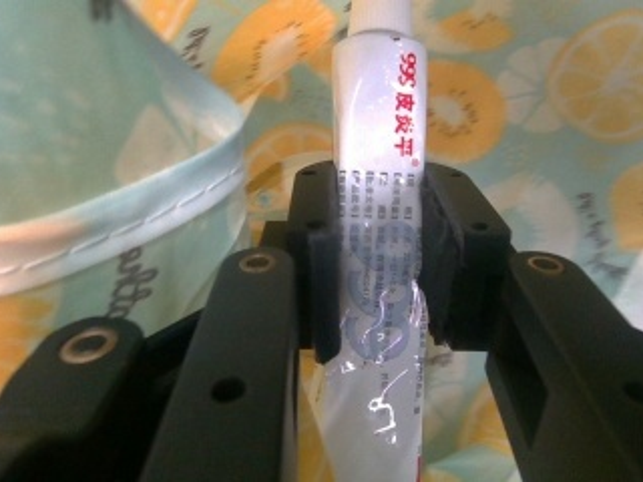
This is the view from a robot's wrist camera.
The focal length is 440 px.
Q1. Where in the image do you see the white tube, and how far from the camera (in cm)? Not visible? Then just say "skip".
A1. (378, 201), 9.8 centimeters

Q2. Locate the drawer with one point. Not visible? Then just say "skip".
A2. skip

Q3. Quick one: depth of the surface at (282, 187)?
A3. 17.3 centimeters

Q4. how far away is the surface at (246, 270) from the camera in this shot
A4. 7.8 centimeters

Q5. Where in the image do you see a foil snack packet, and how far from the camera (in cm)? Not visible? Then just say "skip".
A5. skip

